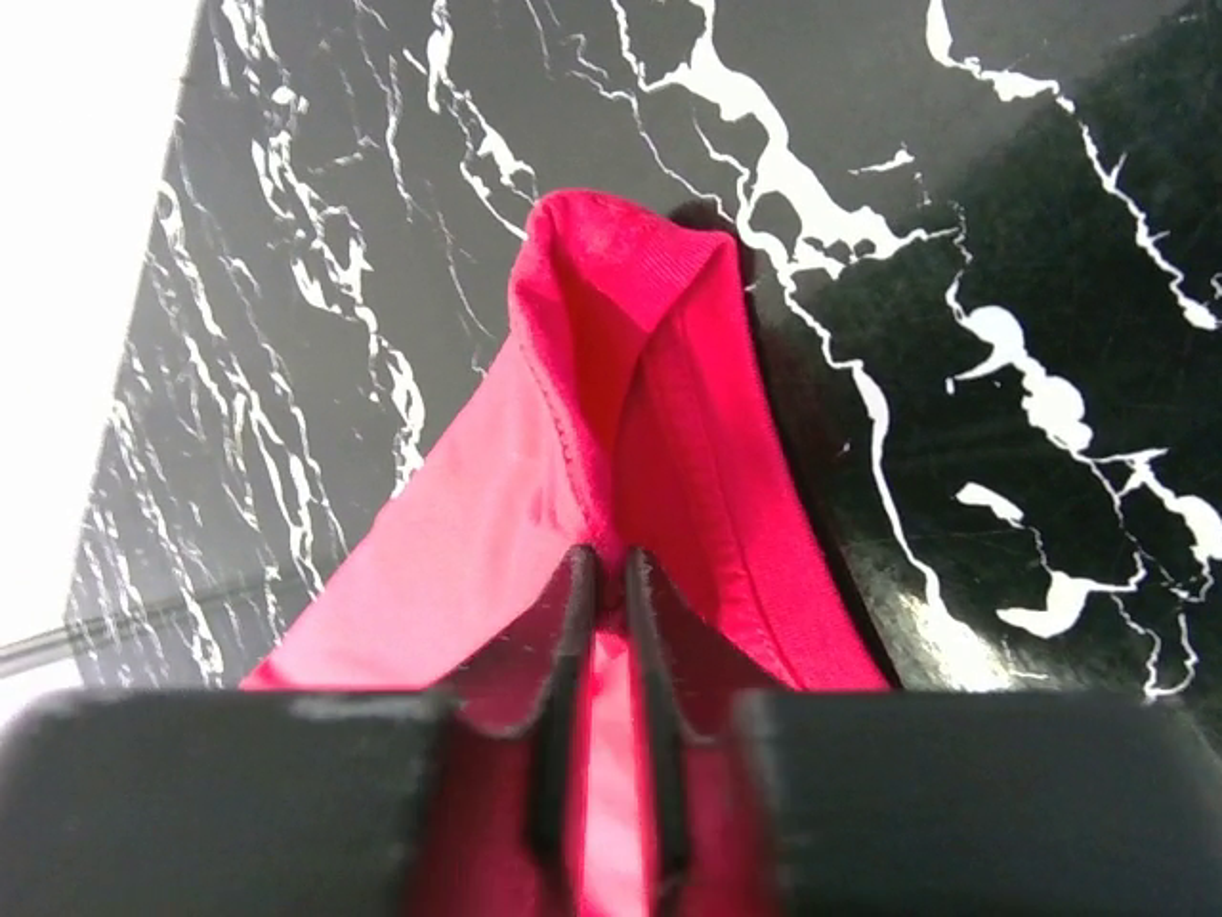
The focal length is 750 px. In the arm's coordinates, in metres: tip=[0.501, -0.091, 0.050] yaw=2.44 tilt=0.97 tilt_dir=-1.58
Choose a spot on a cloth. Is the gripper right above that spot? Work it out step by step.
Cloth: at (617, 430)
Spot straight below the gripper: (635, 555)
Gap right in the picture ≈ -0.009 m
Gap up in the picture ≈ 0.024 m
Picture right, in the arm's axes = (cos(yaw), sin(yaw)) = (cos(2.44), sin(2.44)) = (-0.764, 0.645)
Picture up, in the arm's axes = (-sin(yaw), cos(yaw)) = (-0.645, -0.764)
Move = gap right · picture right + gap up · picture up = -0.009 · (-0.764, 0.645) + 0.024 · (-0.645, -0.764) = (-0.009, -0.024) m
New position = tip + move = (0.501, -0.091) + (-0.009, -0.024) = (0.492, -0.115) m
Distance to move = √((-0.009)² + (-0.024)²) = 0.026 m
Lined up (within 0.02 m)? 0.026 ≥ 0.02, so no
